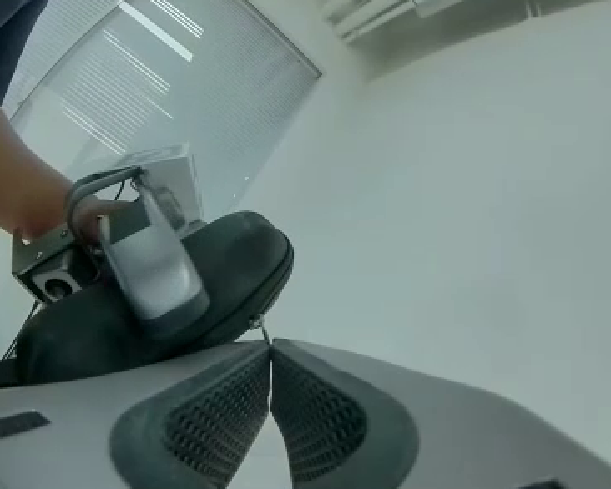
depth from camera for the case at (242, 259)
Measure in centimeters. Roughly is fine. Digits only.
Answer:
12
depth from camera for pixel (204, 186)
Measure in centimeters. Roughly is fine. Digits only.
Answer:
114
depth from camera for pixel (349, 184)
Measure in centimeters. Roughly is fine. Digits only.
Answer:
109
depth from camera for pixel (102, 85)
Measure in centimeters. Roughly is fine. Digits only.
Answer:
80
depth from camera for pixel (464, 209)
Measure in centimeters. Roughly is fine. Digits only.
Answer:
65
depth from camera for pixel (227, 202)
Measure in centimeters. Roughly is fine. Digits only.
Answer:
122
